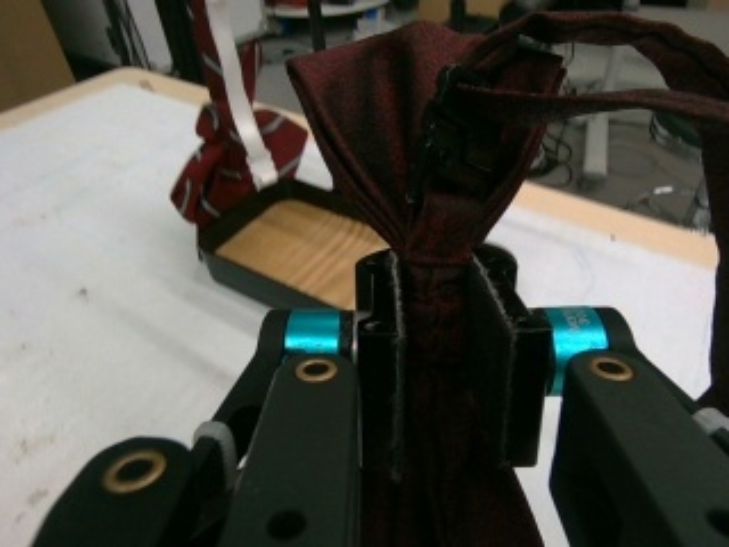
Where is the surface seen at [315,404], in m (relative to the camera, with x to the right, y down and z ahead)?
(-0.006, 0.016, 0.061)

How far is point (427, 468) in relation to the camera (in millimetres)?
89

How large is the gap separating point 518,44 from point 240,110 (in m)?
0.24

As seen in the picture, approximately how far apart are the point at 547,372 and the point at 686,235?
37.9 cm

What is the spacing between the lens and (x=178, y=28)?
1315mm

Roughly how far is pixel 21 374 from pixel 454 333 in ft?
0.99

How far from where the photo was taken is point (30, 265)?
369 millimetres

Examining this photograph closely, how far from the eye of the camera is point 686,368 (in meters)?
0.28

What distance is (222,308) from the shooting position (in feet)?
1.08

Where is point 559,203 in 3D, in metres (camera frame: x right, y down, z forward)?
(0.167, -0.059, 0.417)

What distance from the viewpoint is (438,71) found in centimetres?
9.5

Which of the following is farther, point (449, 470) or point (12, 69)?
point (12, 69)

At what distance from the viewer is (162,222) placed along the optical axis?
40.2cm

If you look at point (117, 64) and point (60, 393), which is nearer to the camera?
point (60, 393)

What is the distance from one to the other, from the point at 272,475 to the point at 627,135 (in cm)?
205.2

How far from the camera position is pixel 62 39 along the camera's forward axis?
6.795 feet

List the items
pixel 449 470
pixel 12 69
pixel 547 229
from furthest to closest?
pixel 12 69, pixel 547 229, pixel 449 470
